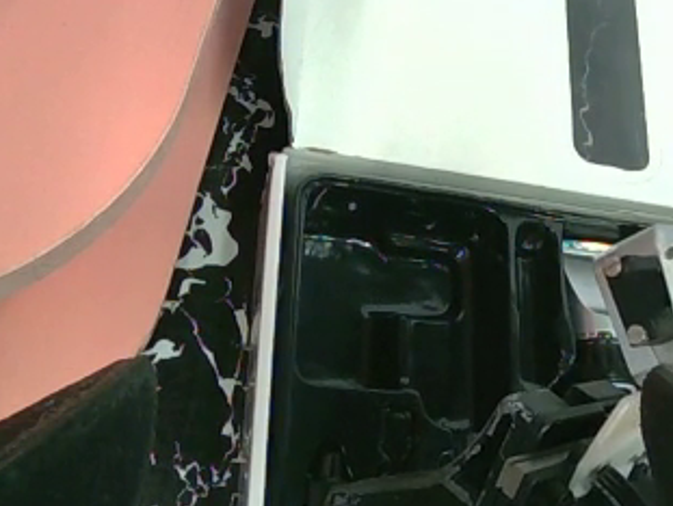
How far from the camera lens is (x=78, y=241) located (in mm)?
216

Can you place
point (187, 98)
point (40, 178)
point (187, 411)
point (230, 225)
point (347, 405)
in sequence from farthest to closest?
point (230, 225)
point (187, 411)
point (347, 405)
point (187, 98)
point (40, 178)

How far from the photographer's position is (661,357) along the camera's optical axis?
8.39 inches

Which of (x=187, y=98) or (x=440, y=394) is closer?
(x=187, y=98)

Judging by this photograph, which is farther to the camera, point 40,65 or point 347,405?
point 347,405

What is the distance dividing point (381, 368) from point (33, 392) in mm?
153

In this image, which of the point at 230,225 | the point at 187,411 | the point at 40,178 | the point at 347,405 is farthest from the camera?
the point at 230,225

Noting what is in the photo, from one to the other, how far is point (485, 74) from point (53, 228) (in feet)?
0.887

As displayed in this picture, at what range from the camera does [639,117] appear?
437 mm

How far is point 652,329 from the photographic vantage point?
0.215m

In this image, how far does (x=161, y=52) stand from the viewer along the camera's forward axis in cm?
23.5

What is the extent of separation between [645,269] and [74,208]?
0.477 feet

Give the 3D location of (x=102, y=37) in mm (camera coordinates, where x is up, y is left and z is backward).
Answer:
(57, 62, -232)

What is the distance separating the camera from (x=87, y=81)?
226mm

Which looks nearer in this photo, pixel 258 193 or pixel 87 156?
pixel 87 156

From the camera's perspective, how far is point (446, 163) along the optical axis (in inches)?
15.73

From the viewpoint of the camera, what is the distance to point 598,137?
426 mm

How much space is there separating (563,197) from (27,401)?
0.863ft

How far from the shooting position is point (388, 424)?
357mm

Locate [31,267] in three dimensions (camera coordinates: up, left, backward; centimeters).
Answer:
(-0.4, 7.3, -20.9)

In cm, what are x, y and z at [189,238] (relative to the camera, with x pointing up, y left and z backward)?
(0.7, 7.2, -42.5)

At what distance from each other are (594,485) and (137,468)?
0.452 feet

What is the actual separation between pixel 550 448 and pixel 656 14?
32.7 centimetres
